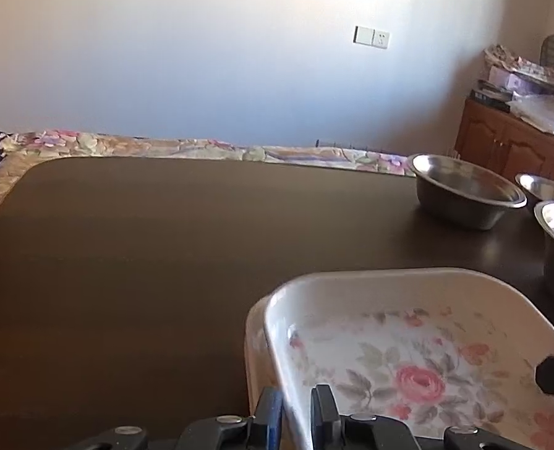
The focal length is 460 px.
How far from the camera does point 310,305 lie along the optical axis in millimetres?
208

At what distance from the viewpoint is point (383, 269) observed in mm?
333

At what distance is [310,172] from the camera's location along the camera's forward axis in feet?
1.646

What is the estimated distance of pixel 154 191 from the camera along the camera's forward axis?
40.5cm

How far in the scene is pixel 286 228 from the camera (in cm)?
36.9

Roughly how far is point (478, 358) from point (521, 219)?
0.365 meters

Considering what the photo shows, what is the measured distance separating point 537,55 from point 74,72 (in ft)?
7.876

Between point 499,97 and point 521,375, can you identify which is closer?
point 521,375

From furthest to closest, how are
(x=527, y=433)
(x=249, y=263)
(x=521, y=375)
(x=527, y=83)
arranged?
(x=527, y=83) → (x=249, y=263) → (x=521, y=375) → (x=527, y=433)

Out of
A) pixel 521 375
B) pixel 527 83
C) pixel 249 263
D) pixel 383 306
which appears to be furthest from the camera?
pixel 527 83

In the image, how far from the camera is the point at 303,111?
219.1 centimetres

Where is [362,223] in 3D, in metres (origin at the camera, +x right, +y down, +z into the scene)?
(0.074, -0.002, 0.400)

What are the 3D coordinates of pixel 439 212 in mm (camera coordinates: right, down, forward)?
(158, -15, 433)

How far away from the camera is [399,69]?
215.7 centimetres

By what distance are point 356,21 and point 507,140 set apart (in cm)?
89.5

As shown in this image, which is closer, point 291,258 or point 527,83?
point 291,258

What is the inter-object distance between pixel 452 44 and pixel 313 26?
2.396ft

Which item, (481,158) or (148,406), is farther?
(481,158)

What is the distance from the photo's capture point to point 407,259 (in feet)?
1.147

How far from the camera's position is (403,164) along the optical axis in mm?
1514

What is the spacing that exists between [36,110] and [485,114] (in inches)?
85.56

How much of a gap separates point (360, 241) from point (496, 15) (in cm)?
232.1

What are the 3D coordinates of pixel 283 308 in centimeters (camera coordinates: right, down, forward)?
(0.3, 3.6, 19.8)
